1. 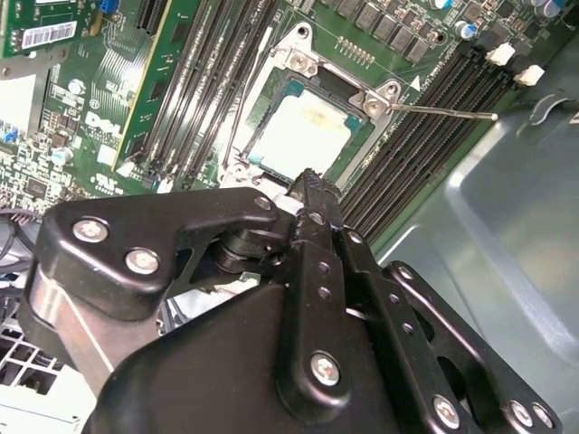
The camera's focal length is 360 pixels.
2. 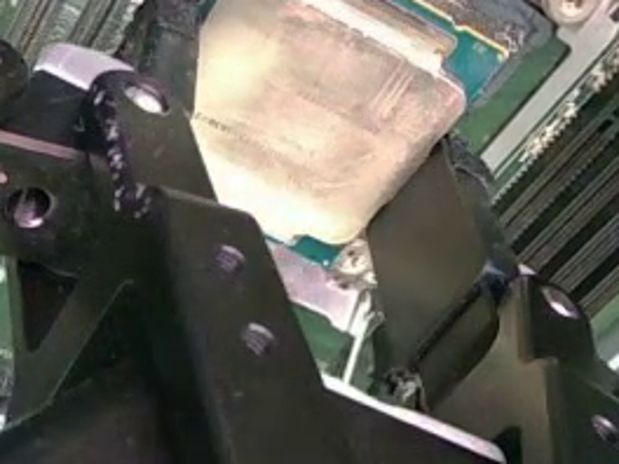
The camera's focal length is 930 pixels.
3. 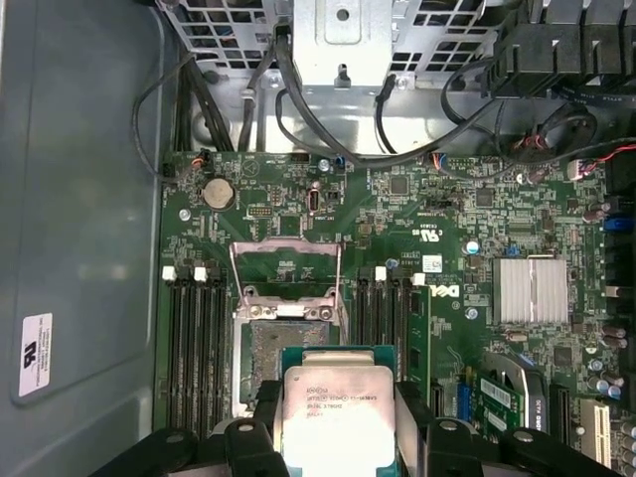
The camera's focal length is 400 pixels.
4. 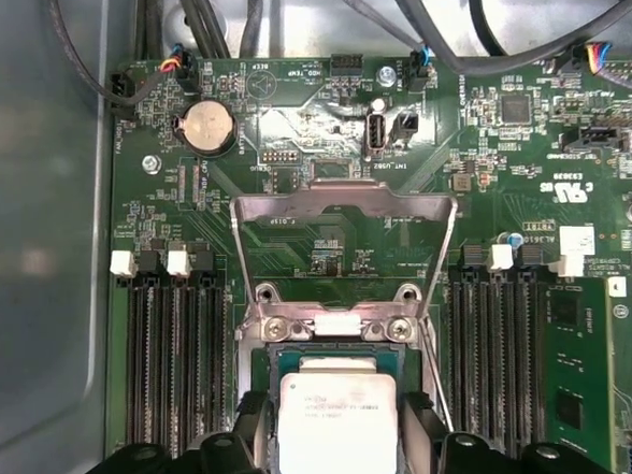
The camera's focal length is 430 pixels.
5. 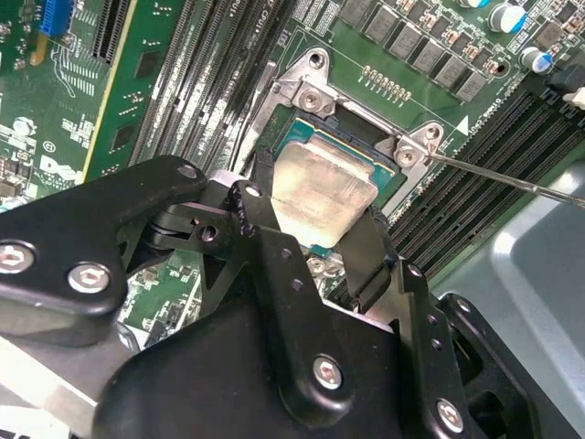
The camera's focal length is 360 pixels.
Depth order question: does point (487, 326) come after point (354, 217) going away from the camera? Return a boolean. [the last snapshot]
False
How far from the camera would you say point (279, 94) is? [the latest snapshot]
The camera is 5.5 inches from point (279, 94).
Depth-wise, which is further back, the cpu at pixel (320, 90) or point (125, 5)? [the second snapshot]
Looks like point (125, 5).
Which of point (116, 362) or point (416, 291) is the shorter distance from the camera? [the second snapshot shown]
Point (116, 362) is closest.
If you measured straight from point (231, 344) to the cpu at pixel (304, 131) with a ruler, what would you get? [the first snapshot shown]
I get 5.9 inches.
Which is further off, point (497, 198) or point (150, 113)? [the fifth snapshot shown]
Point (497, 198) is deeper.
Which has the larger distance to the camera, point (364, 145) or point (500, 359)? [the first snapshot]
Point (364, 145) is more distant.
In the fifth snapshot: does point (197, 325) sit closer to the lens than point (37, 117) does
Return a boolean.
True
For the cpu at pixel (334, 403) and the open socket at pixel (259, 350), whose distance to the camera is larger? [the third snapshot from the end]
The open socket is the farther one.
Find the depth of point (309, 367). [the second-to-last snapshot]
It's 6.2 inches away.
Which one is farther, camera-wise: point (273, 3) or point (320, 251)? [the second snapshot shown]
Point (320, 251), by depth.
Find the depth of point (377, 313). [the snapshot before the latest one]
Looks like 6.3 inches.
